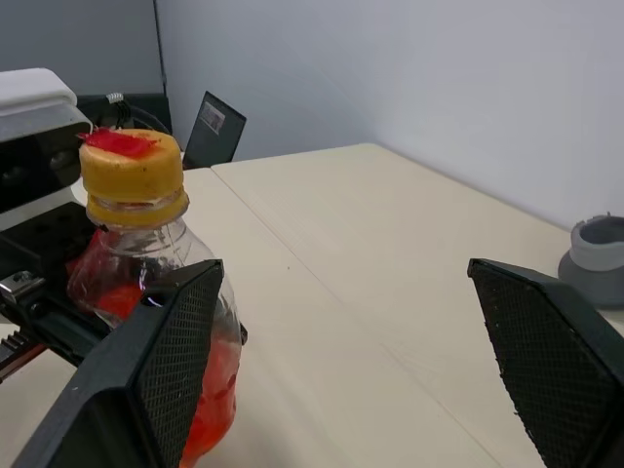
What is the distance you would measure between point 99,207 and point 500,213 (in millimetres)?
612

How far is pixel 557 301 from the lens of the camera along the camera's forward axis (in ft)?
0.234

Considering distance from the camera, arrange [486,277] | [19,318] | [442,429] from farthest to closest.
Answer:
1. [442,429]
2. [19,318]
3. [486,277]

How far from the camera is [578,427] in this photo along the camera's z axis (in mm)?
63

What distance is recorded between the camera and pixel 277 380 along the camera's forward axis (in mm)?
305

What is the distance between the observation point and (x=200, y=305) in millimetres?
87

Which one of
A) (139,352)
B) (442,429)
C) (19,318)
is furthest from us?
(442,429)

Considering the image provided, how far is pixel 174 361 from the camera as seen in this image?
0.070 meters

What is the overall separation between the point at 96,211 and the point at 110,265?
0.020m

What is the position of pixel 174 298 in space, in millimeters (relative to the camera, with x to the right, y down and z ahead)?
(-26, 12, 75)

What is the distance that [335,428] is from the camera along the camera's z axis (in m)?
0.272

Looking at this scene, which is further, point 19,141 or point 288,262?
point 288,262

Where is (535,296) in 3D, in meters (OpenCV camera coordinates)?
(0.045, 0.012, 0.074)

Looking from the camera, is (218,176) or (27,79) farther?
(218,176)

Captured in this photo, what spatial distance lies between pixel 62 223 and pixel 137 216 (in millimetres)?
60

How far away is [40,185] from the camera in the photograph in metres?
0.135

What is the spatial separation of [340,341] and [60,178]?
0.875 feet

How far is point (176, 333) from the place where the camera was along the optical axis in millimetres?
73

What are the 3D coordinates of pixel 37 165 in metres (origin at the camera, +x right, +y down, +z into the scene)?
(-0.092, -0.025, 0.129)

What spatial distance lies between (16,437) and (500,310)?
0.870 ft

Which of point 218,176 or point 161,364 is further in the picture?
point 218,176

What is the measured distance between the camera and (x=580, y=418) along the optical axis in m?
0.063
